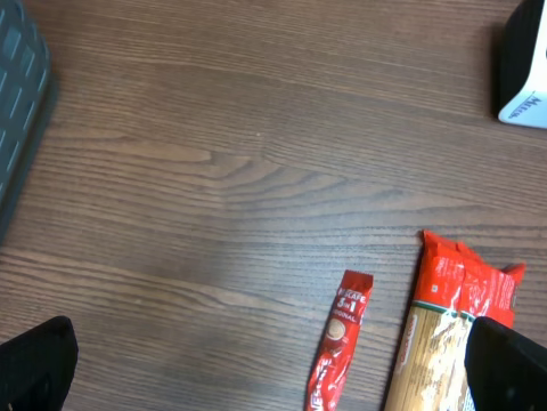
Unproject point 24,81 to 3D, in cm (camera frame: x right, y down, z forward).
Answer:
(-20.7, -10.3, 30.2)

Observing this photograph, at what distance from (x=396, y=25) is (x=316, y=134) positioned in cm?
15.8

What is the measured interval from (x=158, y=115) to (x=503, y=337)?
13.49 inches

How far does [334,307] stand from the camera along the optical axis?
321 mm

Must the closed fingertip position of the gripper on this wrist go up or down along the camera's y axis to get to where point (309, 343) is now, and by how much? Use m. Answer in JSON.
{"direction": "down", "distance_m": 0.085}

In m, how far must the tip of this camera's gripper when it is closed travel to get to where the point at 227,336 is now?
0.239

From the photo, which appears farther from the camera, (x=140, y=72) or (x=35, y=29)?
(x=140, y=72)

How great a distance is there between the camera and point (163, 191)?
1.120 feet

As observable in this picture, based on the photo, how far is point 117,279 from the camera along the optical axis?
321 mm

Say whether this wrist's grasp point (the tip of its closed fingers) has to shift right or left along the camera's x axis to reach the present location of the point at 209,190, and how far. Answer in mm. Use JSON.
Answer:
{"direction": "left", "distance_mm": 58}

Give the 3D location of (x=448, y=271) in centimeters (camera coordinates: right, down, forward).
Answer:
(14.9, 5.6, 31.7)

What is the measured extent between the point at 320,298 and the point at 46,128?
30.3cm

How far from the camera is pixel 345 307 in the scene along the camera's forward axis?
1.034ft

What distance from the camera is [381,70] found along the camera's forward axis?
0.387 metres

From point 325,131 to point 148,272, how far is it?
0.697 feet

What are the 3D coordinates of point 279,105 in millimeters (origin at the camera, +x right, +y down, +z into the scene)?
(6, -99, 370)

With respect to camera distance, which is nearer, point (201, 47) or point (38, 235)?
point (38, 235)

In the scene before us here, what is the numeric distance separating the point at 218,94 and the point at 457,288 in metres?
0.282

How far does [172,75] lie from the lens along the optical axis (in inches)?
14.51

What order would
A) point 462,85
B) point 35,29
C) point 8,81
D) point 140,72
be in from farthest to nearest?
point 462,85 → point 140,72 → point 35,29 → point 8,81

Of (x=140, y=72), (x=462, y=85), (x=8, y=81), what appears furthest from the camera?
(x=462, y=85)

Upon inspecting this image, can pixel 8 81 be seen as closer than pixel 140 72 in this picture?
Yes

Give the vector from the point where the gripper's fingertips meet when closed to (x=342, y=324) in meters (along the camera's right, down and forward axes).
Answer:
(0.060, 0.066, 0.215)

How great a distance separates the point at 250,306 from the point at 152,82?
23.6 centimetres

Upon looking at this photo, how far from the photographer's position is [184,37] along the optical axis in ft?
1.245

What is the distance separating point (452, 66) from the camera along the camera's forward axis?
395mm

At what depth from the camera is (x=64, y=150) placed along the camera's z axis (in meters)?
0.343
